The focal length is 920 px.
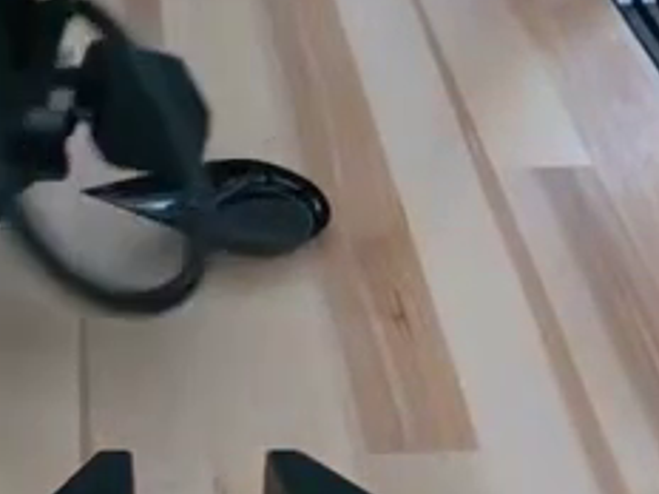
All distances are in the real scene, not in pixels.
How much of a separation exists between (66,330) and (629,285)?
0.216 metres

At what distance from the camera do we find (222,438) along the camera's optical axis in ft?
1.009

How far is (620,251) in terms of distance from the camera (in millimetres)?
399

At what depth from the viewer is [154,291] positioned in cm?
33.9

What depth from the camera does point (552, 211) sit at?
41.1 cm

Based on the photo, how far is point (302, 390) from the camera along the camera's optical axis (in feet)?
1.074

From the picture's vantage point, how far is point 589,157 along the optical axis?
439 mm

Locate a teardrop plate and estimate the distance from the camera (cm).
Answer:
[242,202], 37.2 cm

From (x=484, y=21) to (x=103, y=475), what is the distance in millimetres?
446

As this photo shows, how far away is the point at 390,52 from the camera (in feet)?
1.567

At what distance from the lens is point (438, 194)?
0.409 meters

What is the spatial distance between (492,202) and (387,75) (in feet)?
0.303

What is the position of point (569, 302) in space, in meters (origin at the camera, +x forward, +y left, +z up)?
(0.375, -0.087, -0.022)

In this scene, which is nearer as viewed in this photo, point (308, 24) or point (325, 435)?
point (325, 435)

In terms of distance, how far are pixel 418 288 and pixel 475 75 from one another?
14.6 centimetres

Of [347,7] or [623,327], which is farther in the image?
[347,7]

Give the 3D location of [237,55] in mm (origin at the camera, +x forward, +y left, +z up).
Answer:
(462, 47, 93)

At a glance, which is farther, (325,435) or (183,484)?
(325,435)
